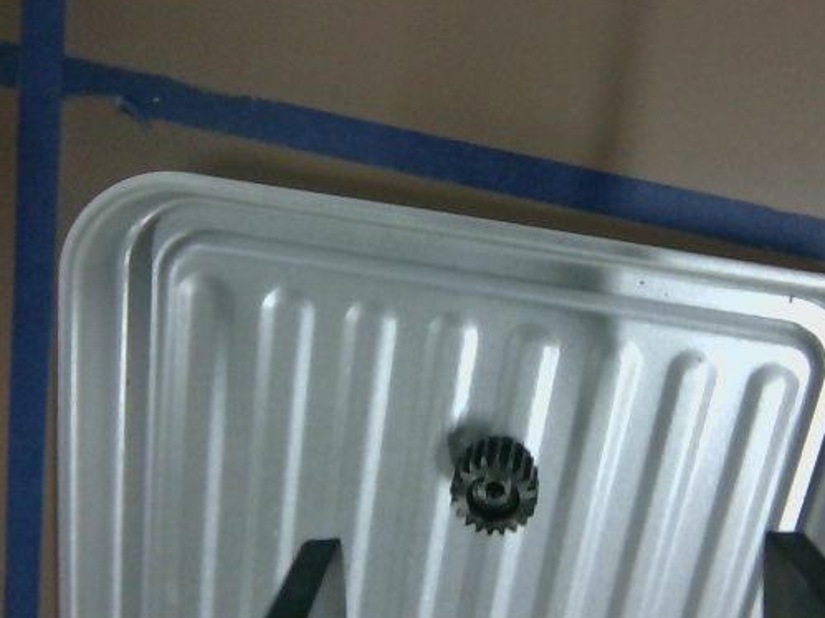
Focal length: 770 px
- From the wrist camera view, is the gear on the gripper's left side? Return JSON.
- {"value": true}
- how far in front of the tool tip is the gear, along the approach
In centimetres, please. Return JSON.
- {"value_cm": 3.2}
